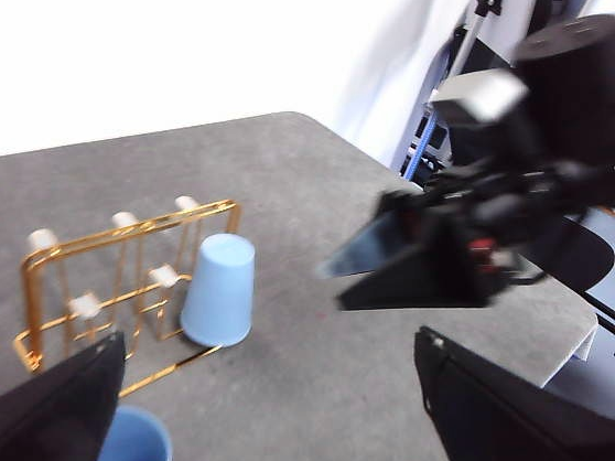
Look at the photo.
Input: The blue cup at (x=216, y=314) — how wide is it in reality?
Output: 7.1 centimeters
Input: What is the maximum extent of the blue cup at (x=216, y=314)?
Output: 13.3 centimeters
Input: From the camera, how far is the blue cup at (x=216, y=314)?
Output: 55.2 centimeters
